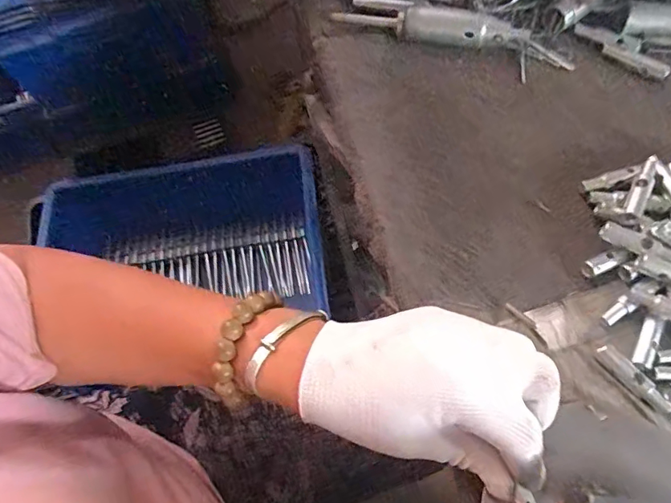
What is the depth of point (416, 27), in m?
0.380
